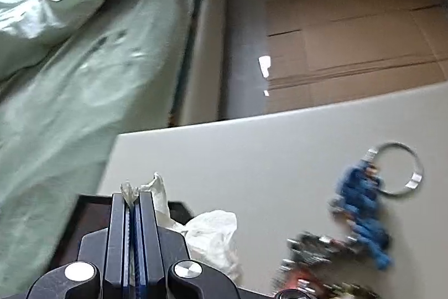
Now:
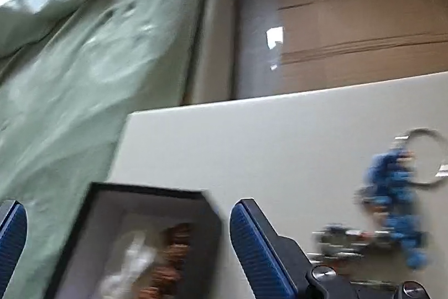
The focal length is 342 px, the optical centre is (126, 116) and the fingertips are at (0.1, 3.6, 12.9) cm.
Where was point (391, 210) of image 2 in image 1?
[358, 219]
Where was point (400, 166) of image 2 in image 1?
[368, 178]
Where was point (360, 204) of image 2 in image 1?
[332, 213]
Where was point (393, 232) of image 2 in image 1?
[361, 239]
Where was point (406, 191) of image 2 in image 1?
[374, 201]
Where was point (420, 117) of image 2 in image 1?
[391, 132]
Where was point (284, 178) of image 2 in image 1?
[261, 192]
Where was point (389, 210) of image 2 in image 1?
[357, 218]
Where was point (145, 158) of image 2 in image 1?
[131, 175]
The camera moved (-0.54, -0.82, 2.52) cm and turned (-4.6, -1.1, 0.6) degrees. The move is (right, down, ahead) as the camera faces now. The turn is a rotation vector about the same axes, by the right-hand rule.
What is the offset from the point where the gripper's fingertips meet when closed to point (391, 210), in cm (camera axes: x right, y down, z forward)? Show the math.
Match in image 1: (358, 219)
Lens distortion: too large to triangulate
Estimated depth: about 17.3 cm
Right of the camera: about 18.0 cm
Down from the camera: about 6.4 cm
From the fingertips = (right, down, depth) - fingertips = (18.0, 6.4, 17.3) - (0.1, 3.6, 12.9) = (17.9, 2.8, 4.4) cm
Between the fingers? no
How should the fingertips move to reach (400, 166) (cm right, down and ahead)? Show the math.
Match in image 1: (368, 178)
Lens distortion: too large to triangulate
Estimated depth: about 17.4 cm
Right of the camera: about 18.6 cm
Down from the camera: about 3.4 cm
From the fingertips = (right, down, depth) - fingertips = (18.6, 3.4, 17.4) - (0.1, 3.6, 12.9) = (18.5, -0.2, 4.5) cm
Between the fingers? no
